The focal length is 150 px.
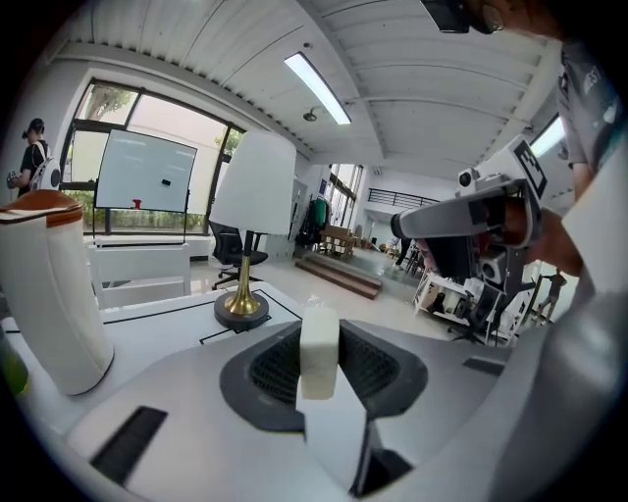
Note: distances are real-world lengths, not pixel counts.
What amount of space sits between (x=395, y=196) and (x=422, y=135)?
388.3cm

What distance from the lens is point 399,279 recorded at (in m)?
3.047

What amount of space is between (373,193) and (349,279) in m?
4.435

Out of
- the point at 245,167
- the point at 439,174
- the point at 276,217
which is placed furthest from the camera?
the point at 439,174

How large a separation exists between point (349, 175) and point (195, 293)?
18.904 ft

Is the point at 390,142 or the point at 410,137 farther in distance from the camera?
the point at 390,142

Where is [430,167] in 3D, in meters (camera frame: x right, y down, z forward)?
(2.274, -1.675, 2.295)

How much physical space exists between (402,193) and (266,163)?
6538 mm

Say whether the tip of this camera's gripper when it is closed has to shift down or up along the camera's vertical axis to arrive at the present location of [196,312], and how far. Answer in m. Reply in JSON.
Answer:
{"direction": "down", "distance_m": 0.093}

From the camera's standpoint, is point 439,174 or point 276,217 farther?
point 439,174

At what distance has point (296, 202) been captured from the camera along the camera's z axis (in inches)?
130.27

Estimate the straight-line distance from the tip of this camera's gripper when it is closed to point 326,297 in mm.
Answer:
2297

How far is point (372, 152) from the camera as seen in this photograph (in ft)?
9.269

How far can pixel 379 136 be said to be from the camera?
7.018 feet

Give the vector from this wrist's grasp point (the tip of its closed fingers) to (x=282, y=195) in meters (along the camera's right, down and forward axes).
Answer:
(-0.069, -0.152, 0.142)

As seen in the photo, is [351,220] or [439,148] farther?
[351,220]

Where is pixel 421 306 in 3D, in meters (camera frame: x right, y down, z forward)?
(1.756, 0.936, 2.091)

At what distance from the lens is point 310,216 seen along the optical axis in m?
3.936

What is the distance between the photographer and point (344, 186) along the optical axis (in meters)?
5.177

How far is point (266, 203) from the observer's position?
22.5 centimetres

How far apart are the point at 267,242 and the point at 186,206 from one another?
5.258 ft

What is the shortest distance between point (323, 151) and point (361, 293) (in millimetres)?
3621

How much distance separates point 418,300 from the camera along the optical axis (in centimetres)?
242.8

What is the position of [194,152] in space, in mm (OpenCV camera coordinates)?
(-1636, -1326, 1435)

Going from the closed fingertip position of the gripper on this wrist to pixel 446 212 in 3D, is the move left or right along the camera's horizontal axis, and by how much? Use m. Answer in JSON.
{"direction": "right", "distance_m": 0.097}

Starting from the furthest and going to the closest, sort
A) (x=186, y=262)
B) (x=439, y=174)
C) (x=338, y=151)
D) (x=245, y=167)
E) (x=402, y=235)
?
(x=338, y=151) > (x=439, y=174) > (x=186, y=262) > (x=245, y=167) > (x=402, y=235)

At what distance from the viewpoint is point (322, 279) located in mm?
2933
